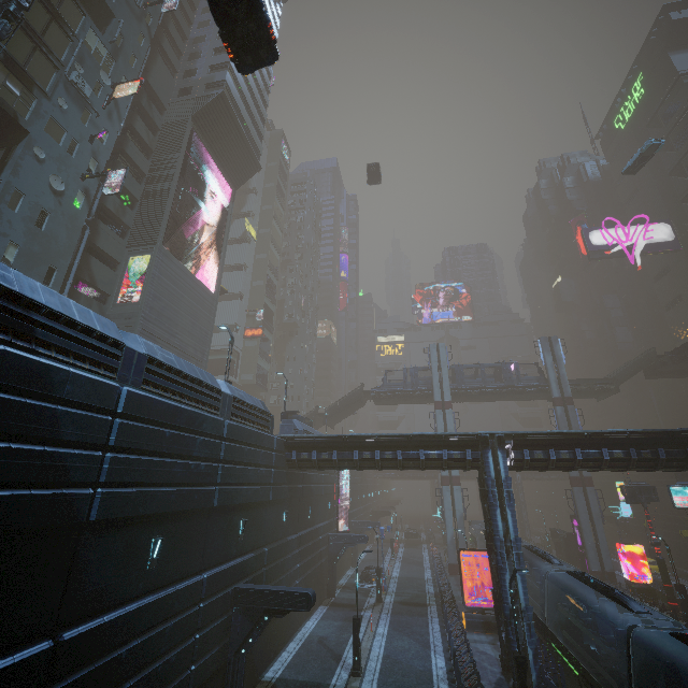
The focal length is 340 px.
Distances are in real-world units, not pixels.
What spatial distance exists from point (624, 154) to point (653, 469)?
80.4 meters

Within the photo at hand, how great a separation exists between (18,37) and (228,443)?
26.6 metres

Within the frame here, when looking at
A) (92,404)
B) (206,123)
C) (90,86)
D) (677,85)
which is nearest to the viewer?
(92,404)

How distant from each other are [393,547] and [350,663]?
3303 cm

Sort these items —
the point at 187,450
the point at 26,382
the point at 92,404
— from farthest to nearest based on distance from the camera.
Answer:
1. the point at 187,450
2. the point at 92,404
3. the point at 26,382

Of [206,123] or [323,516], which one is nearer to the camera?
[323,516]

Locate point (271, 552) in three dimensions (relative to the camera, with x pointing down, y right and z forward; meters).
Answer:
(11.75, -4.10, 19.44)

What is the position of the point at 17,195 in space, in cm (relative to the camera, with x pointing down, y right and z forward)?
(-841, -1844, 1944)

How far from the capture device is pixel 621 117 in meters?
70.4

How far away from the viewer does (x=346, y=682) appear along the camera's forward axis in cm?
1739

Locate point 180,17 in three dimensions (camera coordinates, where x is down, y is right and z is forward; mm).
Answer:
(-36130, -18154, 38094)

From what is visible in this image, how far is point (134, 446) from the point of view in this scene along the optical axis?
34.2 feet

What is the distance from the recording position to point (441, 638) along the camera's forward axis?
22391mm

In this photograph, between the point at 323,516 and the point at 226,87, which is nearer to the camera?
the point at 323,516

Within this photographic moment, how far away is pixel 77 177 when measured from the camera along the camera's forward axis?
75.5ft

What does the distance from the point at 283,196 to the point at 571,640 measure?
265 feet

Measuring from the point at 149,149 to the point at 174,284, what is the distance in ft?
45.4

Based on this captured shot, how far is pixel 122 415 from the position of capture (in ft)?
33.2

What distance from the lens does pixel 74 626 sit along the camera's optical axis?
28.2 ft

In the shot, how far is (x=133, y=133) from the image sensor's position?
3083 centimetres

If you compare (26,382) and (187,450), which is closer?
(26,382)

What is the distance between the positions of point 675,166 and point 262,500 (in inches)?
3225

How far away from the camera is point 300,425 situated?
28281 mm
